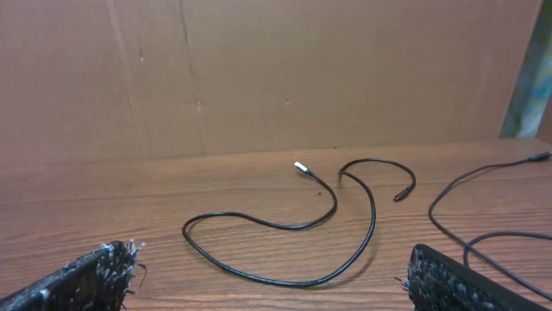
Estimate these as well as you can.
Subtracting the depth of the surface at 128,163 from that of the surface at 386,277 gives -328 millimetres.
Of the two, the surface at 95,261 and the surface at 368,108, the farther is the surface at 368,108.
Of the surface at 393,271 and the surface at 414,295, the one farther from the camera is the surface at 393,271.
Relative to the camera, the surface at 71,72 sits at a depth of 583 millimetres.
